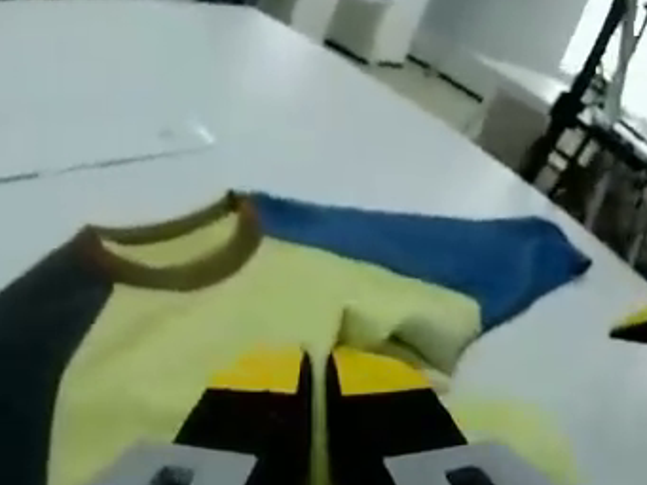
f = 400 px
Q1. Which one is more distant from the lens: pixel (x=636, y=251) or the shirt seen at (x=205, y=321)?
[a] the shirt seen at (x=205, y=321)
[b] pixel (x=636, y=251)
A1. b

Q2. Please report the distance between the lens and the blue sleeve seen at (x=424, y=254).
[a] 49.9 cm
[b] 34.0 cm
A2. b

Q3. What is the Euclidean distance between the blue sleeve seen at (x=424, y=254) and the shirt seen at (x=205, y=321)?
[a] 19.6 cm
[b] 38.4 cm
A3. a

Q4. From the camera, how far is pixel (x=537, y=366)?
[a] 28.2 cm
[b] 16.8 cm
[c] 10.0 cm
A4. a

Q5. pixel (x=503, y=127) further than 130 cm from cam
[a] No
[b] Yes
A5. b

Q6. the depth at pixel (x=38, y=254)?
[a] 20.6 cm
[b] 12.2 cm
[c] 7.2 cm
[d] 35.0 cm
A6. a

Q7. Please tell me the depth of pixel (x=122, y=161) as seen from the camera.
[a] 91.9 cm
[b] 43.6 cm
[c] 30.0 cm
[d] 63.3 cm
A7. c

